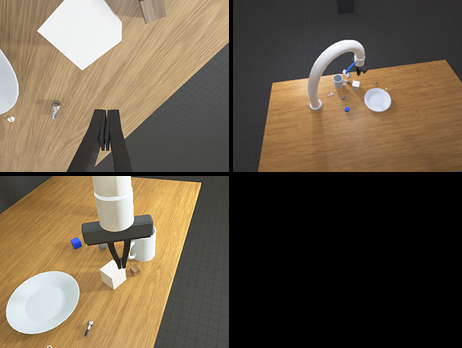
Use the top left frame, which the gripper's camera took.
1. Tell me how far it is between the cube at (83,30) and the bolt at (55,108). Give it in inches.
Around 6.3in.
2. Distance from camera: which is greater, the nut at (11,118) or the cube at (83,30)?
The nut.
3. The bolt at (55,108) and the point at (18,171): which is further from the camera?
The point at (18,171).
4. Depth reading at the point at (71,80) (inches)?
Around 8.9in.
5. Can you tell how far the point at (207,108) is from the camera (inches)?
Around 52.4in.
